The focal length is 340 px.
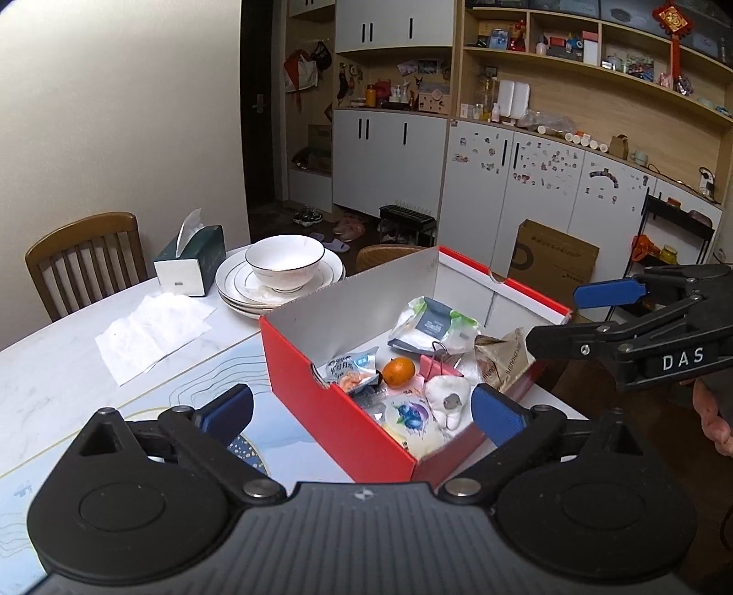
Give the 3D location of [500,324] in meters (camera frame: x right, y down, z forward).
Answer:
(0.181, 0.024, 0.427)

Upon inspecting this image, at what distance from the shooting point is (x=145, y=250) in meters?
1.076

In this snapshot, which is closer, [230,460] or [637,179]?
[230,460]

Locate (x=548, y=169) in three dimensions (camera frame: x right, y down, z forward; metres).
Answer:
(0.949, -0.701, 1.482)

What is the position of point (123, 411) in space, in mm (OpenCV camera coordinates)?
(-288, 126, 324)

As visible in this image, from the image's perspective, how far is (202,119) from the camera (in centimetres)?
102.0

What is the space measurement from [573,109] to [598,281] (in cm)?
97.4

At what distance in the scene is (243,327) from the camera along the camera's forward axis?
0.471m

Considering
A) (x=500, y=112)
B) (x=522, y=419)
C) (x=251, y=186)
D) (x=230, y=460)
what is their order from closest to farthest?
(x=230, y=460), (x=522, y=419), (x=500, y=112), (x=251, y=186)

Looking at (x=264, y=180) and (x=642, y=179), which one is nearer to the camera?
(x=642, y=179)

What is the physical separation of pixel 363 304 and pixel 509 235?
5.433 feet

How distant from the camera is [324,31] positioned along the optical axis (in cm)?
232.2

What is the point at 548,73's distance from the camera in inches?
55.90

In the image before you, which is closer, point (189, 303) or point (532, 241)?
point (189, 303)

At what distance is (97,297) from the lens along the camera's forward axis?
962 mm

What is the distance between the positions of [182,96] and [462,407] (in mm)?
1263

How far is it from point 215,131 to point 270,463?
1219 mm

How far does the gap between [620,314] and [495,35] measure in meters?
1.723

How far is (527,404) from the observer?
0.366 meters

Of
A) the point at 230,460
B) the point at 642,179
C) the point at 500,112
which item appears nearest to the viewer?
the point at 230,460

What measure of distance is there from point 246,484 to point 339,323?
34.0cm

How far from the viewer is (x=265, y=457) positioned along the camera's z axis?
30.4 cm

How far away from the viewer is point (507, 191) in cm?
169.2
